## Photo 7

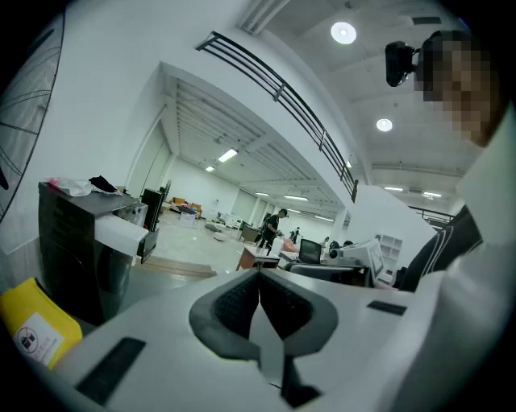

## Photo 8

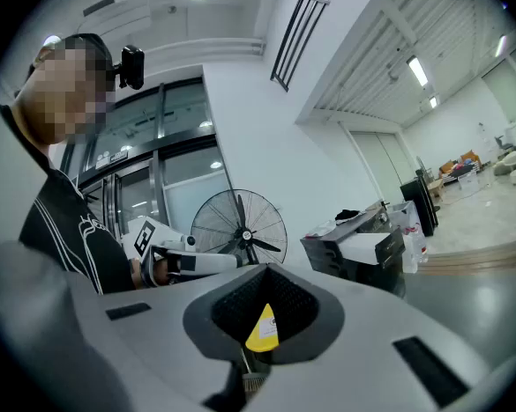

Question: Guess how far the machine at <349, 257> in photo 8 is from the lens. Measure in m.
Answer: 0.62

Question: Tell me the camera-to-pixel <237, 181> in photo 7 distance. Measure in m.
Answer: 5.66

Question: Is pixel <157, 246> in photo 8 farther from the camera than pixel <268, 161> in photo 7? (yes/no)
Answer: No.

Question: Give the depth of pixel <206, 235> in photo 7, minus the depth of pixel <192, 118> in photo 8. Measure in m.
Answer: 2.14

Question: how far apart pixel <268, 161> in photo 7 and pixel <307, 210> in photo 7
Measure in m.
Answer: 2.90

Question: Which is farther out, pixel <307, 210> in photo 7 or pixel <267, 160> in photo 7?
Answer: pixel <307, 210> in photo 7

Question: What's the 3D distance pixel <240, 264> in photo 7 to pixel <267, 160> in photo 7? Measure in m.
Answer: 2.69

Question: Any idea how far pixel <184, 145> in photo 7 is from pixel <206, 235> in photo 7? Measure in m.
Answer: 3.56

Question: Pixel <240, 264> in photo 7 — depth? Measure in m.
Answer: 2.19

